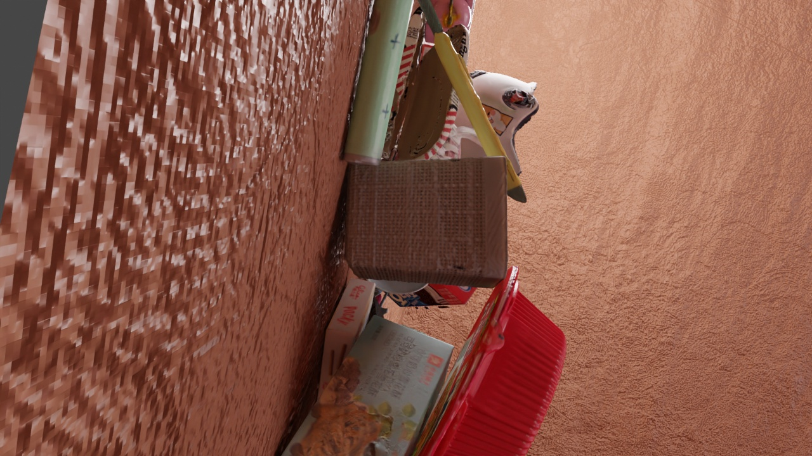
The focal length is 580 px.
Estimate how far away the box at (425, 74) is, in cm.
53.6
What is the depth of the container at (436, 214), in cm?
44.6
